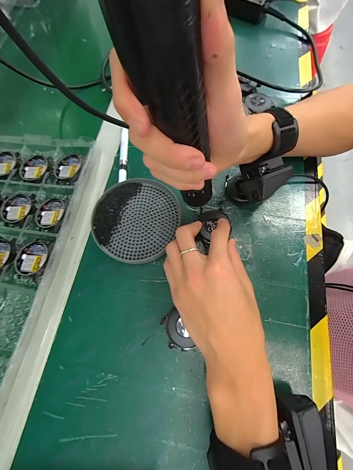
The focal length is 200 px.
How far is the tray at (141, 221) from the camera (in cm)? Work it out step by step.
Edges: (91, 221), (180, 221)
Real size ≈ 11.8 cm
Size in pixels = 180 − 91 = 89 px
Depth = focal length × real size ÷ size in pixels = 200 × 11.8 ÷ 89 = 26.5 cm
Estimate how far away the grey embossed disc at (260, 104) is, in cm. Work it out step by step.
Edges: (244, 103), (273, 103)
Real size ≈ 4.6 cm
Size in pixels = 273 − 244 = 29 px
Depth = focal length × real size ÷ size in pixels = 200 × 4.6 ÷ 29 = 31.7 cm
